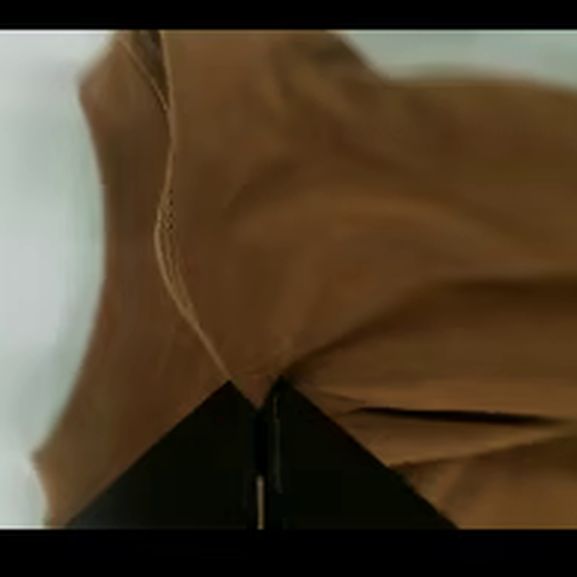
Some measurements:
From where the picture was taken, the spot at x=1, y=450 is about 0.24 meters away.
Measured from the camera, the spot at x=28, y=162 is 0.21 meters away.
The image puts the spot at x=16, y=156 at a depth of 0.21 meters.
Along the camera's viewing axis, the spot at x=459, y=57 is 0.22 meters out.
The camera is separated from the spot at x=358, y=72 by 0.21 meters.
